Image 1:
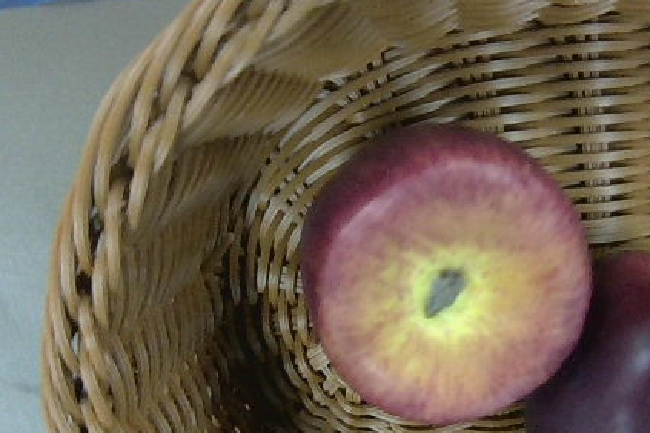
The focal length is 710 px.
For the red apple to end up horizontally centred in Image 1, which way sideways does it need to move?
Left.

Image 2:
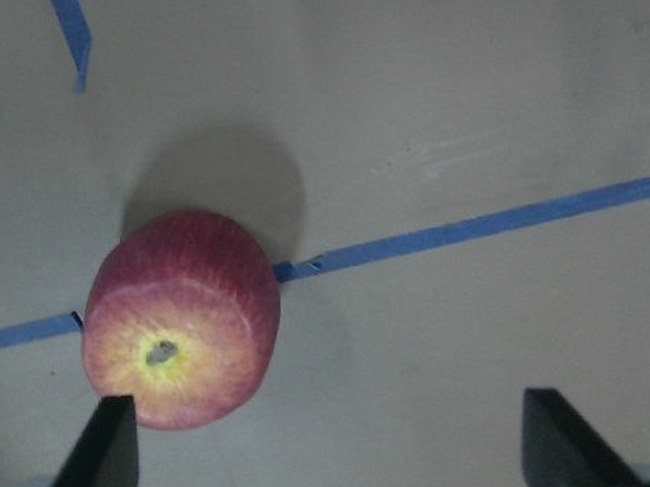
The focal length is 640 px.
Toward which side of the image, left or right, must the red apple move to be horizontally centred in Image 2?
Right.

